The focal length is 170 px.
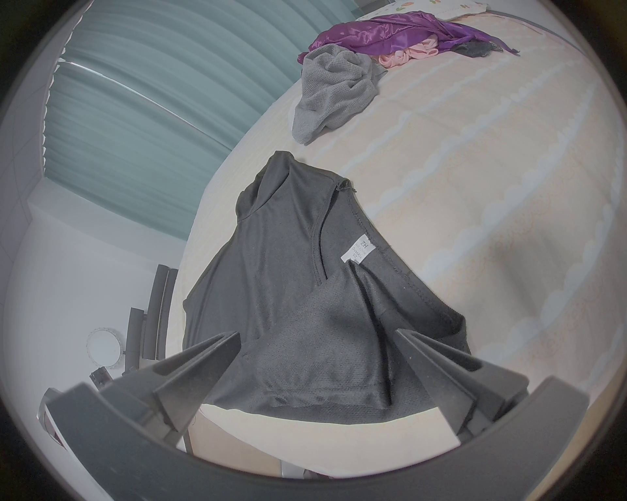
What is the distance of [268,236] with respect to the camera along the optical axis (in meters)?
0.26

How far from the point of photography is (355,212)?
0.558 feet

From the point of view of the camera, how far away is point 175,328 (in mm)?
547

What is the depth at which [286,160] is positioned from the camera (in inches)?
10.98

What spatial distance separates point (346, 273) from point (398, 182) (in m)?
0.10

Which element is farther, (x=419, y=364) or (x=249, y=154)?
(x=249, y=154)

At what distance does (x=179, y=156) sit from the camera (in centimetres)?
121.7

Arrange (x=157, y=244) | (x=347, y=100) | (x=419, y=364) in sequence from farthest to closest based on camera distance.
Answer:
(x=157, y=244) > (x=347, y=100) > (x=419, y=364)

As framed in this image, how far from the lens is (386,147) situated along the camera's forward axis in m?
0.17

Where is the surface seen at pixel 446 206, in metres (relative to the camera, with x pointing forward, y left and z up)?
(0.116, -0.110, 0.037)

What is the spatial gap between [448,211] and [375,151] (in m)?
0.12

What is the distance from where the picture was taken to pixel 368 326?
4.72 inches

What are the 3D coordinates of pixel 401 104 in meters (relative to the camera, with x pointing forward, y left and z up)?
(0.177, -0.126, 0.209)

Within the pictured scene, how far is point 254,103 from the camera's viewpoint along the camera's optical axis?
3.386 feet

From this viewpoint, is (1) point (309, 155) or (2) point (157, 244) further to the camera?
(2) point (157, 244)

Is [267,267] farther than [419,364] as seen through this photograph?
Yes

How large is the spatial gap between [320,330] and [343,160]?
8.26 inches

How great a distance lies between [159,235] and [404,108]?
9.431 ft

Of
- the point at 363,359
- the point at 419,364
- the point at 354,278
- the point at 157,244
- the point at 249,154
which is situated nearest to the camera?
the point at 419,364

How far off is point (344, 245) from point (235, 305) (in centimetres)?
20.7

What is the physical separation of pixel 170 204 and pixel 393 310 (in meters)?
2.42

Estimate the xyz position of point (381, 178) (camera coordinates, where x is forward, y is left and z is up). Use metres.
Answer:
(0.165, -0.074, 0.077)

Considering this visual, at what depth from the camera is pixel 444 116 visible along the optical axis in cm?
13.0
